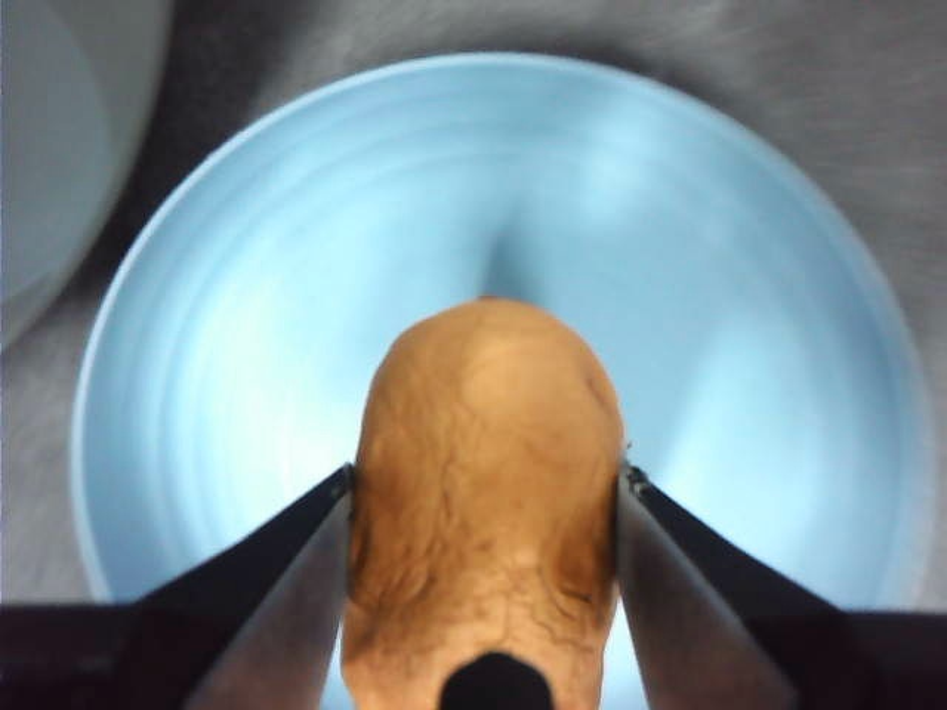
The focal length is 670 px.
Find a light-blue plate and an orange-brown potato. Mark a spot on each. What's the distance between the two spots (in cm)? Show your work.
Light-blue plate: pixel (567, 185), depth: about 16.4 cm
Orange-brown potato: pixel (491, 447), depth: about 11.1 cm
Offset across the image: about 6.0 cm
Depth offset = 16.4 - 11.1 = 5.3 cm
Distance = sqrt(offset across the image^2 + depth offset^2) = sqrt(6.0^2 + 5.3^2) = 8.0 cm
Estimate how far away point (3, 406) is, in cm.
18.6
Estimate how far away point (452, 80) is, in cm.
14.7
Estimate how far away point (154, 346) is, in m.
0.16
